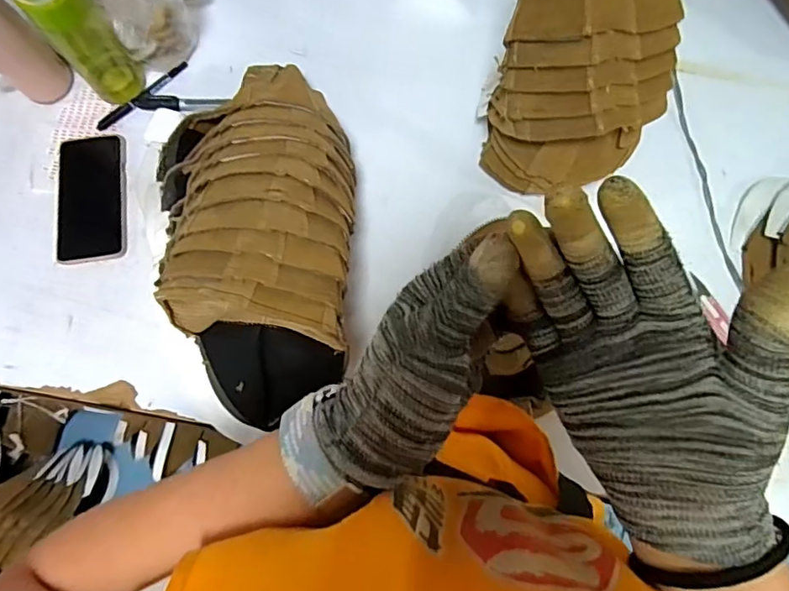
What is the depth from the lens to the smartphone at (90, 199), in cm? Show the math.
Opposite edges: (91, 136), (91, 260)
Real span parallel to the image plane ≈ 15.4 cm
Apparent span = 260 - 136 = 124 px
Focal length ≈ 540 px
Distance from the camera = focal length * real span / apparent span = 540 * 15.4 / 124 = 67.1 cm
